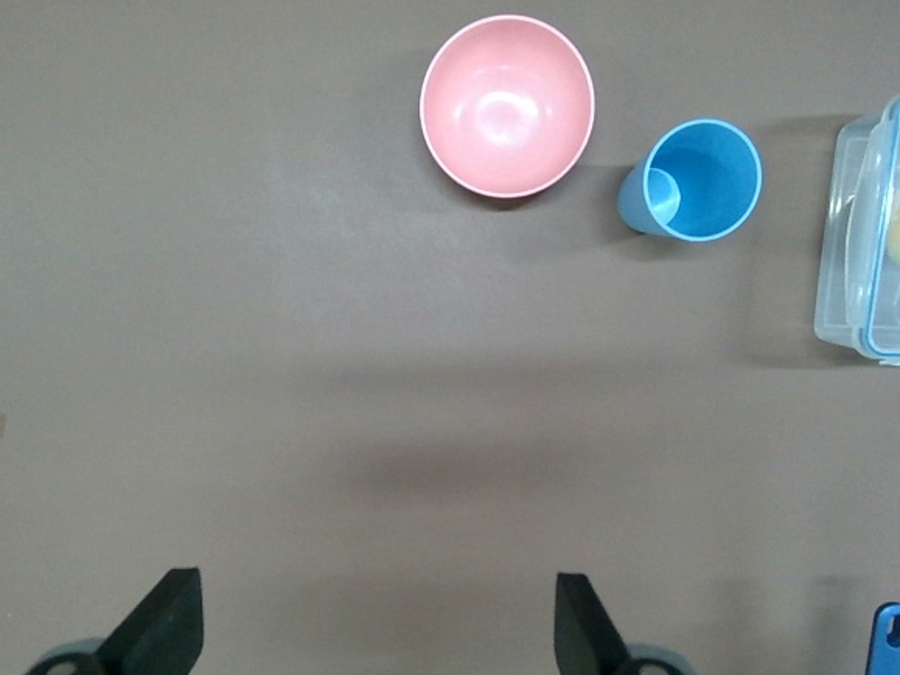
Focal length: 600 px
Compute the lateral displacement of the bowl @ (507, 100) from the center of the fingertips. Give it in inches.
right by 3.3 inches
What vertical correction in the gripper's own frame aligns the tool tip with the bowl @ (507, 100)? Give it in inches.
up by 9.5 inches
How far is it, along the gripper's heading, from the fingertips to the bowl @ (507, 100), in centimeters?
36.6 centimeters
